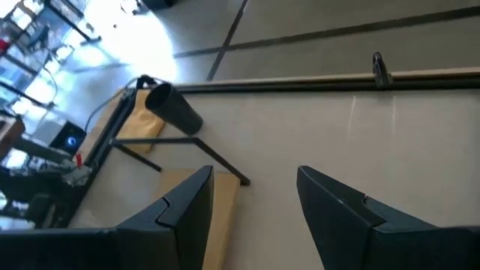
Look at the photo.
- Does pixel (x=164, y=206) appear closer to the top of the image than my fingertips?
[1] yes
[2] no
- [2]
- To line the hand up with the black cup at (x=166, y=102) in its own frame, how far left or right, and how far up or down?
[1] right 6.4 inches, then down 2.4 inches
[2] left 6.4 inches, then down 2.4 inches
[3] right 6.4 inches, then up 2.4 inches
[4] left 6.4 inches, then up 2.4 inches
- [2]
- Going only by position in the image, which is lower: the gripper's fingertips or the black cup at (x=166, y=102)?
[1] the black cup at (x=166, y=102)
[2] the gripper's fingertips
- [2]
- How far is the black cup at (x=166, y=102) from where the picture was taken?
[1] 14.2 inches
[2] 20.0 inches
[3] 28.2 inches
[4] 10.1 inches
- [2]
